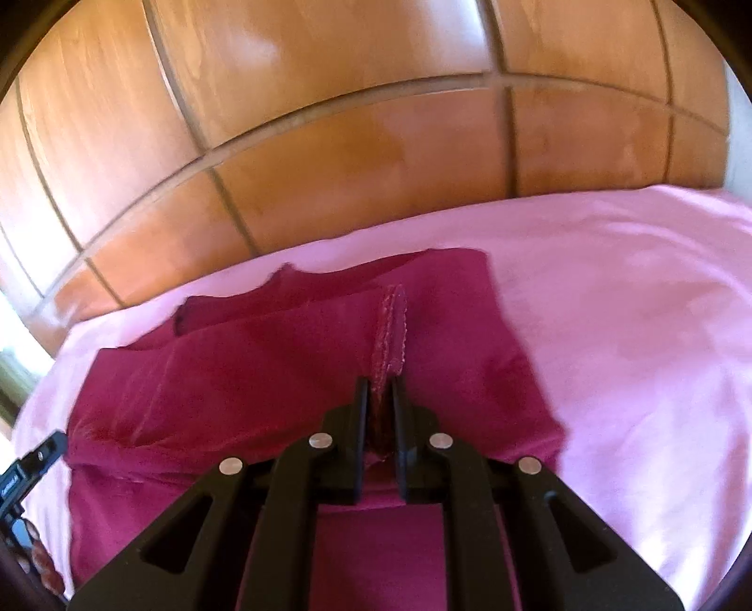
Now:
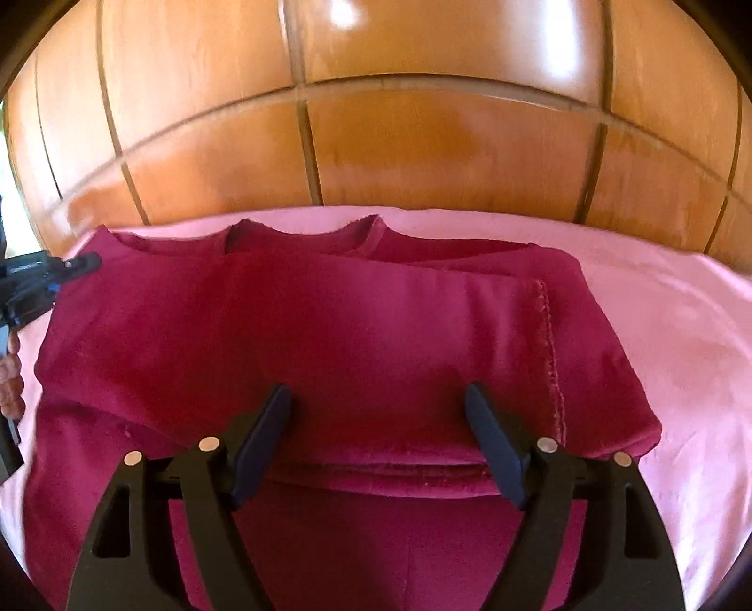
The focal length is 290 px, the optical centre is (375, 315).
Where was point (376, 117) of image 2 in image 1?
[282, 160]
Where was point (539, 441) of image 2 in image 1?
on the gripper
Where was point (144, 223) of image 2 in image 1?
[120, 306]
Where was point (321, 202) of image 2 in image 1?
[257, 253]
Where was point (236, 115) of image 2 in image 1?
[164, 193]
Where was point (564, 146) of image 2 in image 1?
[473, 124]
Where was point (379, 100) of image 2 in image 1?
[279, 143]
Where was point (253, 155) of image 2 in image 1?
[190, 225]
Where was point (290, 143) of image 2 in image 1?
[216, 206]
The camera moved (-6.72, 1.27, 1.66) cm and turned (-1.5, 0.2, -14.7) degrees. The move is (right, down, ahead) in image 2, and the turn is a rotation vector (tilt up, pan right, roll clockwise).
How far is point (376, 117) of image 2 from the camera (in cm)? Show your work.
In image 1: (282, 160)
Lens distortion: too large to triangulate
Depth by eye ≈ 29.8 cm
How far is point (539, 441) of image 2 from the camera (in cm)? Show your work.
In image 1: it moves with the camera, so can't triangulate
Depth by eye ≈ 7.1 cm
